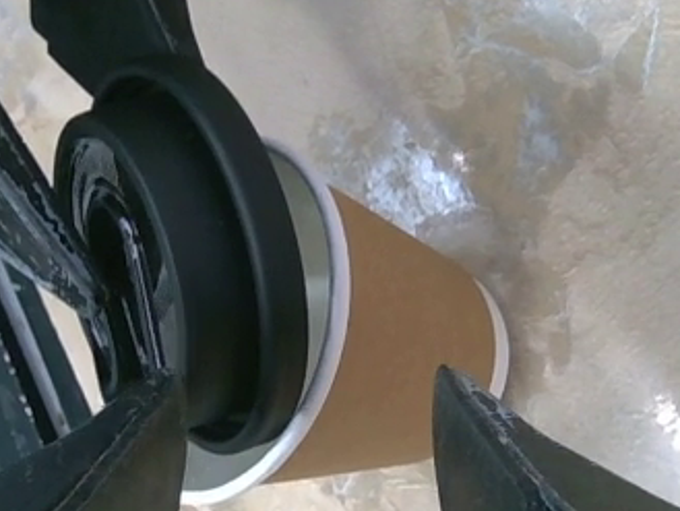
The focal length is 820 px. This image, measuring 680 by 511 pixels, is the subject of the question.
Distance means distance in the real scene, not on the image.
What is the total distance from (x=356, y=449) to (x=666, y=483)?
3.59 inches

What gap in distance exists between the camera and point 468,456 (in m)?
0.114

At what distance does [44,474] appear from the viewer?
9.1 centimetres

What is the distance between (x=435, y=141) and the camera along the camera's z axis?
0.267 m

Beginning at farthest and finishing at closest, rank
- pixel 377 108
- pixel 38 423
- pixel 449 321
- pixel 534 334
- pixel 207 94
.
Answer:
pixel 38 423 > pixel 377 108 > pixel 534 334 > pixel 449 321 > pixel 207 94

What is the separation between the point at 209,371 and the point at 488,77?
0.483 feet

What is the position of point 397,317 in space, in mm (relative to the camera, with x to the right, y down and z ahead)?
(13, 14, 185)

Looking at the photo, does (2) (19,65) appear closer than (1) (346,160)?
No

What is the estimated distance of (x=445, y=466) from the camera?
132 mm

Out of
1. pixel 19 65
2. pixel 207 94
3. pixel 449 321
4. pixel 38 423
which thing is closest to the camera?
pixel 207 94

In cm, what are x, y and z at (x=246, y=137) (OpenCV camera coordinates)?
(-1.8, -2.3, 15.7)

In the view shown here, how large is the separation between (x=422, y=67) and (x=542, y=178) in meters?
0.059

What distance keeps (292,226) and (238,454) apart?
0.050 m

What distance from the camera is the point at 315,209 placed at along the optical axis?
0.167 m

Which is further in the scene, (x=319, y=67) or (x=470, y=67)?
(x=319, y=67)

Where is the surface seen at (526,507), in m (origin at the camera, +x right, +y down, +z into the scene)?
(0.019, 0.026, 0.085)

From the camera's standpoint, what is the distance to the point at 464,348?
0.214 m

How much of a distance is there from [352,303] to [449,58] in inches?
5.03

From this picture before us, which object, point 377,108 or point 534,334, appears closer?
point 534,334

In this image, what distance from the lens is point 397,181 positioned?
0.905 feet

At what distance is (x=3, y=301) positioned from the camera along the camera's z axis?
44.5cm

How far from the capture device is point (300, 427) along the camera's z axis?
16.1 cm

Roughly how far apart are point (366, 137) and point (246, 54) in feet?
0.236
